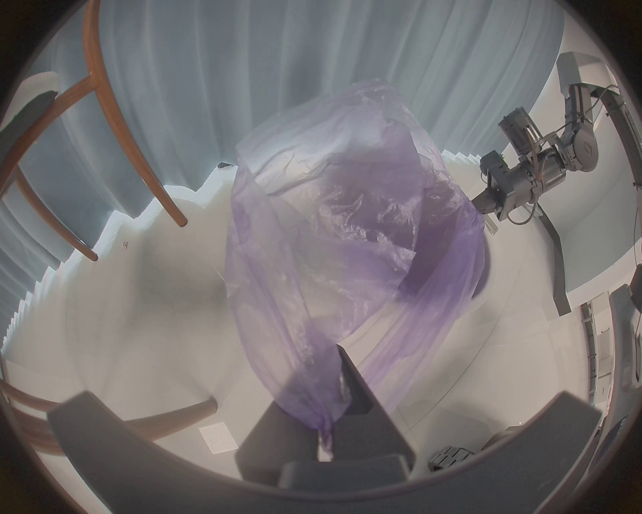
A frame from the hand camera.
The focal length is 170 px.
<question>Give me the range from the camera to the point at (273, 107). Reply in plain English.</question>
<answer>Its depth is about 0.370 m.</answer>
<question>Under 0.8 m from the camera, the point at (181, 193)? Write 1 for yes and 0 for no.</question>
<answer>1</answer>
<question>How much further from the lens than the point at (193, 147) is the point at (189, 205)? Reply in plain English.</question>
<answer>0.089 m behind.</answer>
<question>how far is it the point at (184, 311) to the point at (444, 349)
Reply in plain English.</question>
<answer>That's roughly 0.562 m.</answer>
